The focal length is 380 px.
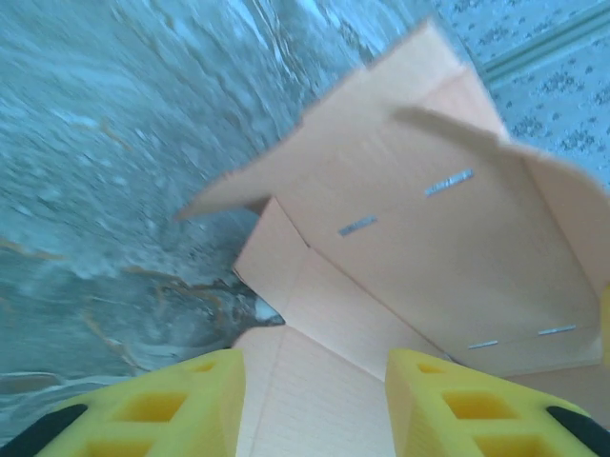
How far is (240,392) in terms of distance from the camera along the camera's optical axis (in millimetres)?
90

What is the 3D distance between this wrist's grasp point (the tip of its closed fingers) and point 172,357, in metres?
0.07

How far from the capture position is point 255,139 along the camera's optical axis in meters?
0.19

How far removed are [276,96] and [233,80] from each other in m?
0.03

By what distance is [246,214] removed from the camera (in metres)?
0.18

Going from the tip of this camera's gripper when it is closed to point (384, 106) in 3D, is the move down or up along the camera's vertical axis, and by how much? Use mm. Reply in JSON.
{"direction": "up", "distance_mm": 74}

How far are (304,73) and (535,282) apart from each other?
180 mm

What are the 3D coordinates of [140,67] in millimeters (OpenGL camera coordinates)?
(-70, 67, -153)

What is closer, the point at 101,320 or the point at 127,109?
the point at 101,320

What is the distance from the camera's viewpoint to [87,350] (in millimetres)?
114

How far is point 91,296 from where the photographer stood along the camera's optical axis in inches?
4.68

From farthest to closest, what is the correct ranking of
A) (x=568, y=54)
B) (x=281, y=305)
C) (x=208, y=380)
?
(x=568, y=54)
(x=281, y=305)
(x=208, y=380)

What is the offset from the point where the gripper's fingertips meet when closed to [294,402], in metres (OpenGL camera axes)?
(-0.008, -0.042, -0.074)

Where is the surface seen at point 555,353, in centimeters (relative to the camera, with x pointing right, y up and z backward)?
(14.3, -7.3, -21.6)

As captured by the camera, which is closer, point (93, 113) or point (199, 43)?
point (93, 113)

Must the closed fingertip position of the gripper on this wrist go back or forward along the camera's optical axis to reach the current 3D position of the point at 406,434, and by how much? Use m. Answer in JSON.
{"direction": "back", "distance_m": 0.018}

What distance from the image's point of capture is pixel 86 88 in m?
0.13

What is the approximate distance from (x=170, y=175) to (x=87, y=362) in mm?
74

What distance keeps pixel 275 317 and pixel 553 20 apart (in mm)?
755

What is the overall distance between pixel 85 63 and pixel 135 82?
19 mm

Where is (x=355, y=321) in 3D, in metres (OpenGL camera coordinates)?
(0.026, -0.051, -0.208)

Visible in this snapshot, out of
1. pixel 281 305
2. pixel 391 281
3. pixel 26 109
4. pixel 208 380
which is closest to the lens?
pixel 208 380

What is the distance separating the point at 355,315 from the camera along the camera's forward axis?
0.685ft

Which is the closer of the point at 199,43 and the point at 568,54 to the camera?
the point at 199,43

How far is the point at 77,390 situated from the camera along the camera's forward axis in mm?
110

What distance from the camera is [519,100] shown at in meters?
0.72

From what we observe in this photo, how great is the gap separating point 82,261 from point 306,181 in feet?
0.28
